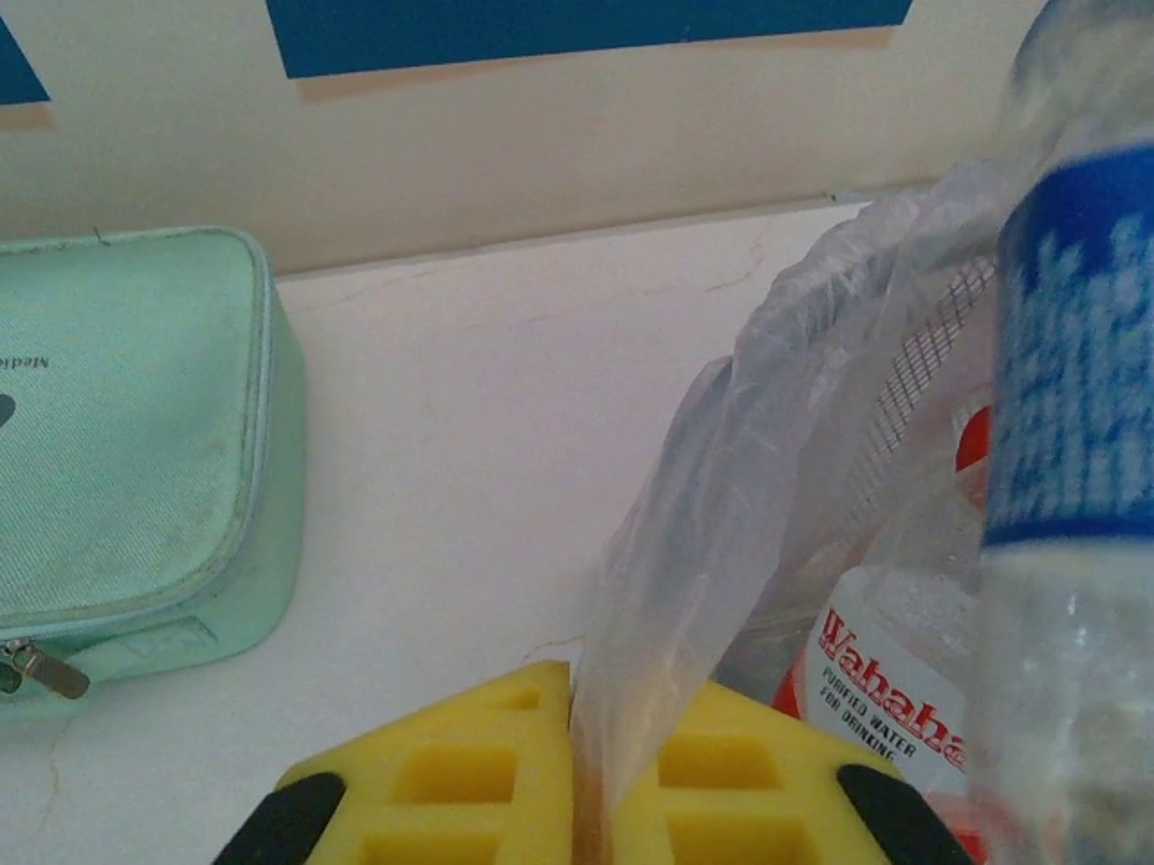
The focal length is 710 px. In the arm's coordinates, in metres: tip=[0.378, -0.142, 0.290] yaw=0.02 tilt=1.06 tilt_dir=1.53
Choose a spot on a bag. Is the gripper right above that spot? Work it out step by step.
Bag: pixel (783, 442)
Spot straight below the gripper: (590, 695)
Offset right in the picture ≈ 0.022 m
Offset up in the picture ≈ 0.025 m
Picture right, in the arm's axes = (cos(yaw), sin(yaw)) = (cos(0.02), sin(0.02)) = (1.000, 0.020)
Picture up, in the arm's axes = (-sin(yaw), cos(yaw)) = (-0.020, 1.000)
Move = offset right · picture right + offset up · picture up = 0.022 · (1.000, 0.020) + 0.025 · (-0.020, 1.000) = (0.021, 0.025) m
Target = tip + move = (0.378, -0.142) + (0.021, 0.025) = (0.399, -0.117) m
Distance to move = √(0.021² + 0.025²) = 0.033 m
Lined up (within 0.02 m)? 0.033 ≥ 0.02, so no
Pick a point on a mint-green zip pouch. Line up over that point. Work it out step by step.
Mint-green zip pouch: pixel (154, 368)
Spot straight below the gripper: (590, 695)
Offset right in the picture ≈ -0.192 m
Offset up in the picture ≈ 0.195 m
Picture right, in the arm's axes = (cos(yaw), sin(yaw)) = (cos(0.02), sin(0.02)) = (1.000, 0.020)
Picture up, in the arm's axes = (-sin(yaw), cos(yaw)) = (-0.020, 1.000)
Move = offset right · picture right + offset up · picture up = -0.192 · (1.000, 0.020) + 0.195 · (-0.020, 1.000) = (-0.196, 0.191) m
Target = tip + move = (0.378, -0.142) + (-0.196, 0.191) = (0.182, 0.049) m
Distance to move = √((-0.196)² + 0.191²) = 0.274 m
Lined up before moving (within 0.02 m)? 0.274 ≥ 0.02, so no
